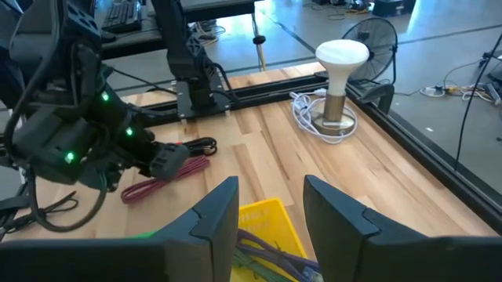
Project the fingertip-to-yellow basket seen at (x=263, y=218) vector onto the approach axis: how long is it, in meters?
0.207
